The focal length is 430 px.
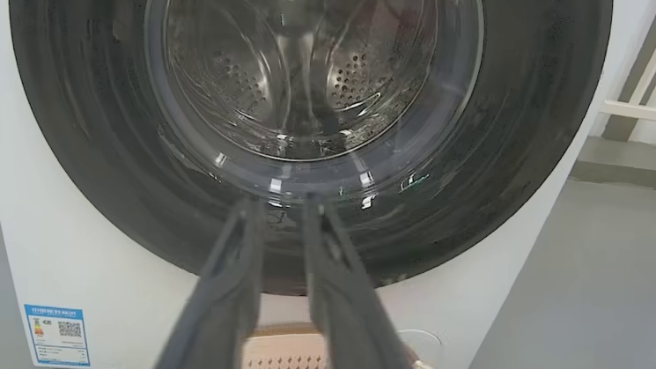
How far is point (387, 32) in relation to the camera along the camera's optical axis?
0.37 metres

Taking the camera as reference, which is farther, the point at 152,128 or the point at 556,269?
the point at 556,269

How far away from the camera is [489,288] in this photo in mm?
517

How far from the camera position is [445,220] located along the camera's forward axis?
0.41m

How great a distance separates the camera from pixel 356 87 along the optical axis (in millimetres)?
398

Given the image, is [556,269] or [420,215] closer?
[420,215]

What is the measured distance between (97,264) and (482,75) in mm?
407

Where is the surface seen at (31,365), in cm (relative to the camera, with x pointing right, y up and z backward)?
(-36.0, -22.1, -51.8)

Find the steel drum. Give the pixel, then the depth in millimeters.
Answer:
(305, 78), 388 millimeters

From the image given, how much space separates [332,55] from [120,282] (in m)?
0.32

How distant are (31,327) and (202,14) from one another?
1.294 feet

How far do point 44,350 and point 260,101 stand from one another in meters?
0.39

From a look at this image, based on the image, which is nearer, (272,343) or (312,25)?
(312,25)

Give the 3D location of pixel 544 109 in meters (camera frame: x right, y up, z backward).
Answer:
(0.177, 0.062, -0.361)

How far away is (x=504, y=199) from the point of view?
15.74 inches

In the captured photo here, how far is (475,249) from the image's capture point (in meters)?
0.48

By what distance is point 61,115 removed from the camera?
0.31m

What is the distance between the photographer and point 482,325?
55.2 centimetres
